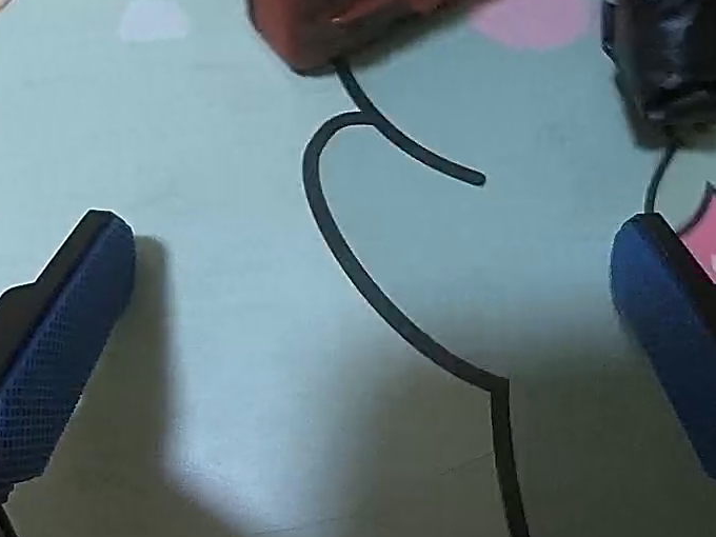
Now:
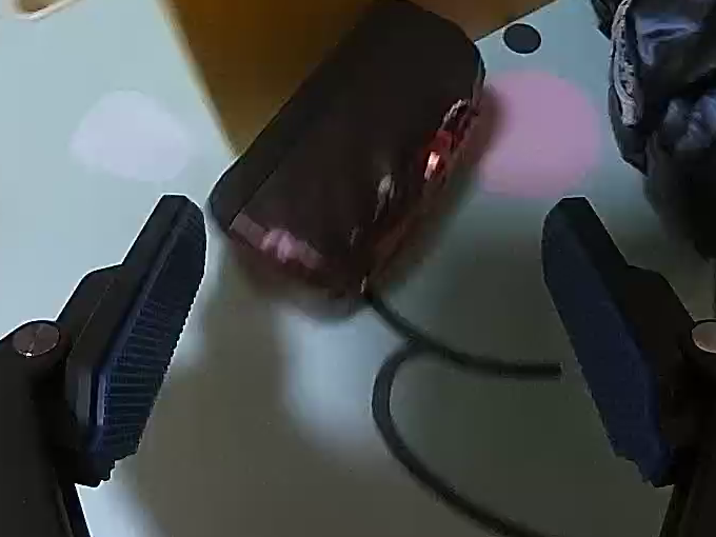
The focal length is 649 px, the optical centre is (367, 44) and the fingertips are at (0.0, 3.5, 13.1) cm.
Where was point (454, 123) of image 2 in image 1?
out of view
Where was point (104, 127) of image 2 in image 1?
out of view
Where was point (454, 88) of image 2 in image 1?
out of view
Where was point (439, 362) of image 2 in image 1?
[380, 135]
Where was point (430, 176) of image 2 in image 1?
out of view
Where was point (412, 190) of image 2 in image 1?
out of view
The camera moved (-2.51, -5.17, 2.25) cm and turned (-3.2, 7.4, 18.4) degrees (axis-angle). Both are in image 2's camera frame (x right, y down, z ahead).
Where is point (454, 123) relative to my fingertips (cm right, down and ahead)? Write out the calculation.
Match in image 1: out of view, so can't triangulate
Depth ≈ 11.9 cm
Right of the camera = (x - centre x) × depth / focal length = (454 - 367) × 11.9 / 649 = 1.6 cm
Down from the camera = (y - centre y) × depth / focal length = (123 - 44) × 11.9 / 649 = 1.4 cm
Offset = (right, down, depth) - fingertips = (1.6, 1.4, 11.9) - (0.0, 3.5, 13.1) = (1.6, -2.1, -1.2) cm
Between the fingers? no
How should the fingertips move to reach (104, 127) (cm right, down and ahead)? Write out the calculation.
Match in image 1: out of view, so can't triangulate
Depth ≈ 16.0 cm
Right of the camera ≈ -6.9 cm
Down from the camera ≈ 2.2 cm
Offset = (right, down, depth) - fingertips = (-6.9, 2.2, 16.0) - (0.0, 3.5, 13.1) = (-6.9, -1.3, 2.9) cm
Between the fingers? no
